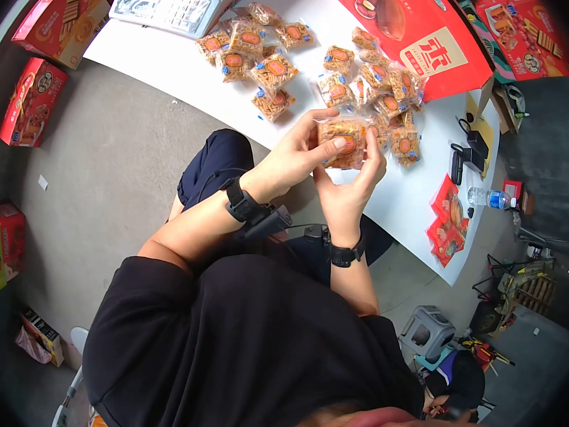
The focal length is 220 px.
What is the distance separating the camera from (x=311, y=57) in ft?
1.351

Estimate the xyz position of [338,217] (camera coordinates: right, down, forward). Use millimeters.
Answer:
(74, 6, 297)

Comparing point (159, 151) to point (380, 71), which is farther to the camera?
point (159, 151)

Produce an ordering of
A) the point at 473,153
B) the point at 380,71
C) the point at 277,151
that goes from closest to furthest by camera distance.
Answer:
the point at 277,151 → the point at 380,71 → the point at 473,153

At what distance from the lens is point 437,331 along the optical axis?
110.3 cm

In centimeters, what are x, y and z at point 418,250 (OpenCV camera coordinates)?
(41.7, 11.7, 58.1)

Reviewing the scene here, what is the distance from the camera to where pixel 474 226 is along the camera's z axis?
2.272 ft

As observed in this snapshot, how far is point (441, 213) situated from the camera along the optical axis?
0.560m

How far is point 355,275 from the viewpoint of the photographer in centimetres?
33.8

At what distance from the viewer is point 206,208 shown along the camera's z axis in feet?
0.902

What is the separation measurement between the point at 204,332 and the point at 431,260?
0.734 metres

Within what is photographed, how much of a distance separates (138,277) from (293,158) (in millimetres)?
220

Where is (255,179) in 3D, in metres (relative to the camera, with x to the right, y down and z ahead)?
(-0.035, -0.041, 0.264)

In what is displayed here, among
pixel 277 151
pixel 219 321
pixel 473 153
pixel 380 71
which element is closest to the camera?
pixel 219 321

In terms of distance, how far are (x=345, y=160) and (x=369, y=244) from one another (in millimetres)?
321

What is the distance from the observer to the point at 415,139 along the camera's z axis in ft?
1.393

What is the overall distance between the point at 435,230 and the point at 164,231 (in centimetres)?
70.6

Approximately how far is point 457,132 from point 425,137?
21.9 cm

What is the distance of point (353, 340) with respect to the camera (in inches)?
7.95

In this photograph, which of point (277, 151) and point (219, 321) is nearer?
point (219, 321)

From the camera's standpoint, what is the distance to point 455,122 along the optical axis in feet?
1.793

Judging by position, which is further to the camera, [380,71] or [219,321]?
[380,71]

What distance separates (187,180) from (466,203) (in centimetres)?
99.6
